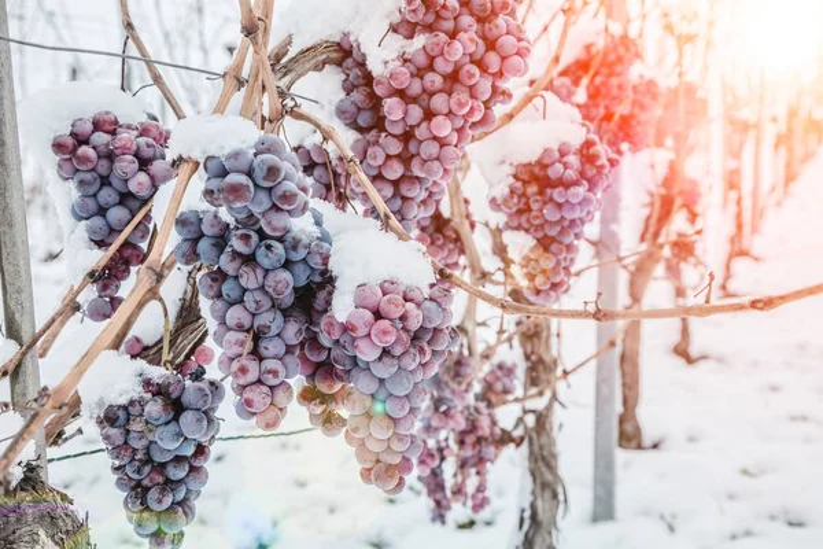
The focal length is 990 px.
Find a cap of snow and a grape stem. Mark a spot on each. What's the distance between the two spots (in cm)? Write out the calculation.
Cap of snow: pixel (369, 257), depth: about 48.2 cm
Grape stem: pixel (165, 332), depth: about 49.0 cm
Difference across the image: about 10.8 cm
Depth difference = 49.0 - 48.2 = 0.8 cm
Distance = sqrt(difference across the image^2 + depth difference^2) = sqrt(10.8^2 + 0.8^2) = 10.8 cm
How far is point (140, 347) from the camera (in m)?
0.565
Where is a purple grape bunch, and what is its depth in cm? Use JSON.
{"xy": [255, 304], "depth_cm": 46.4}
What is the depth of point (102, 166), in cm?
54.3
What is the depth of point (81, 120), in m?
0.548
